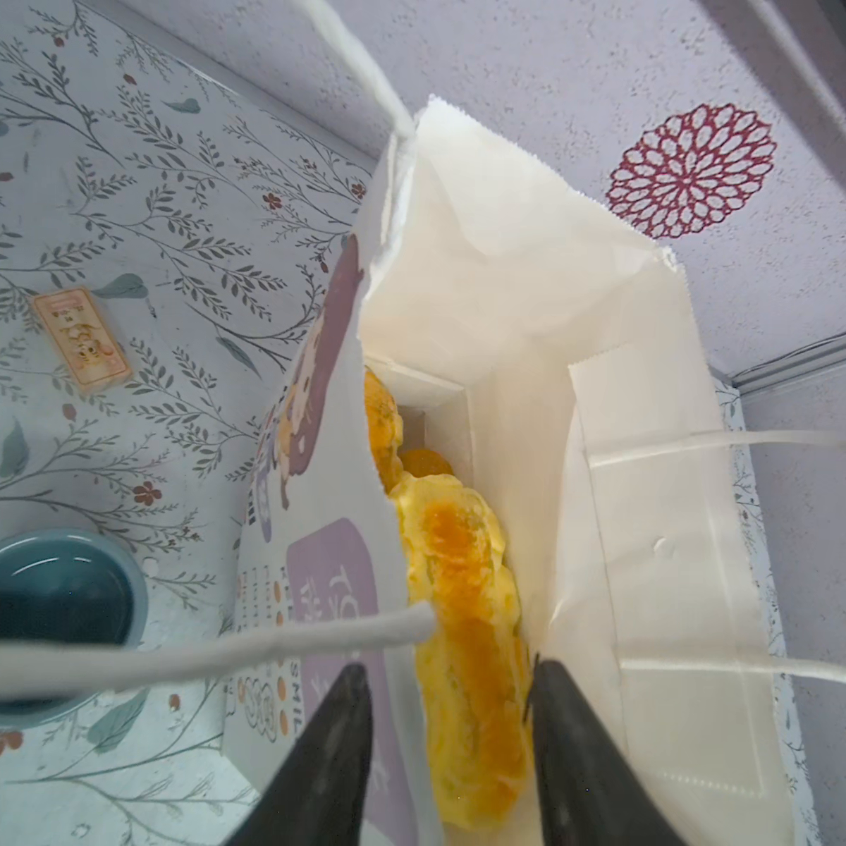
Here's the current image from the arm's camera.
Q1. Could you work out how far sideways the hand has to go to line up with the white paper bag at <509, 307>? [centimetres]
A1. Close to 2.6 cm to the right.

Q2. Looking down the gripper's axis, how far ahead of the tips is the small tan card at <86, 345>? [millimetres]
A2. Something like 219 mm.

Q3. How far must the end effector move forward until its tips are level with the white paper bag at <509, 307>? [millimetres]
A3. Estimated 151 mm.

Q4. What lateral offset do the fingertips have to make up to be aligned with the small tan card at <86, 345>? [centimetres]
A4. About 22.4 cm to the left, I think.

